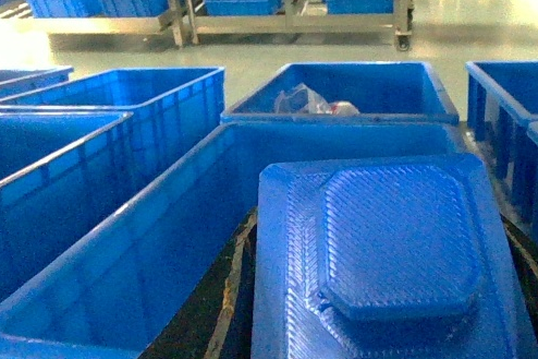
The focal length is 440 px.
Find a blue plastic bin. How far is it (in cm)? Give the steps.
Pixel: (383, 265)
Edges: (256, 264), (512, 264)
Size in the image = 512 − 256 = 256 px
True size ≈ 4.0 cm
Depth = focal length × true size / size in the image = 440 × 4.0 / 256 = 6.9 cm
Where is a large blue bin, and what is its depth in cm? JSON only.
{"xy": [88, 314], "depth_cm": 31.6}
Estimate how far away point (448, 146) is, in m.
0.539
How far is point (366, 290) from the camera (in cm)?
6.3
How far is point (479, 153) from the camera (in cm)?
87.2
